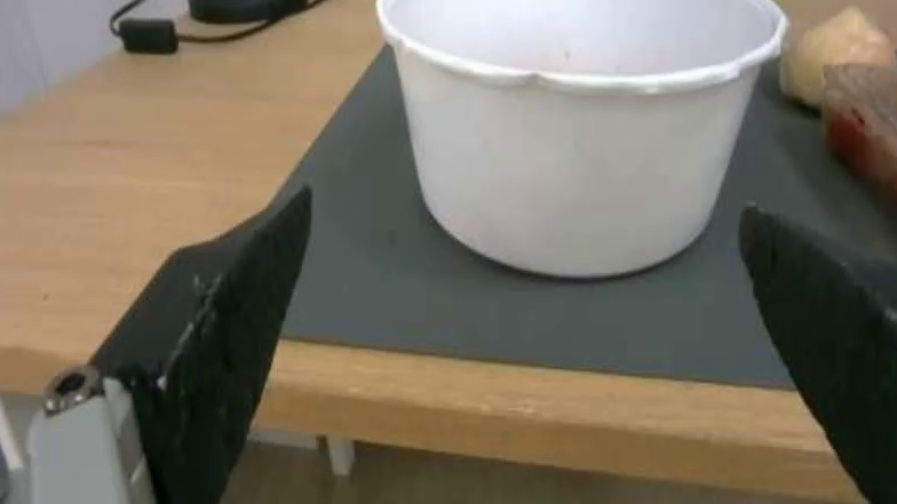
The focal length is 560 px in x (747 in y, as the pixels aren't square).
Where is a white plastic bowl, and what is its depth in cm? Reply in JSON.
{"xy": [578, 85], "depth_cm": 22.3}
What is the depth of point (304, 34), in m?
0.596
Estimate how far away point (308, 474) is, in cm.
114.7
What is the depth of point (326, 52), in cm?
55.9
